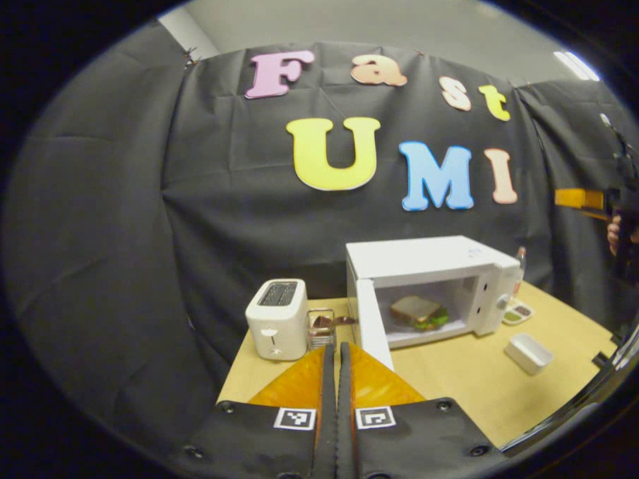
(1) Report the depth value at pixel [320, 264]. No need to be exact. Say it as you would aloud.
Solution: eight hundred seventy-eight millimetres
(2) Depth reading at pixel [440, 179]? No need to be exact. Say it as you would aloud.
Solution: eight hundred forty-nine millimetres
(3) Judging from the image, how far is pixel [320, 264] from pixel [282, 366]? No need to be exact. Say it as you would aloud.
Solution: four hundred seventy millimetres
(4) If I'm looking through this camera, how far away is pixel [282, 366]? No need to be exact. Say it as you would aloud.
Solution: five hundred eight millimetres
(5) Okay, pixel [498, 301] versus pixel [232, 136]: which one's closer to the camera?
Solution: pixel [498, 301]
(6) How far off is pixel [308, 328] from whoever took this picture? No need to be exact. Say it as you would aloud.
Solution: five hundred seventy-eight millimetres
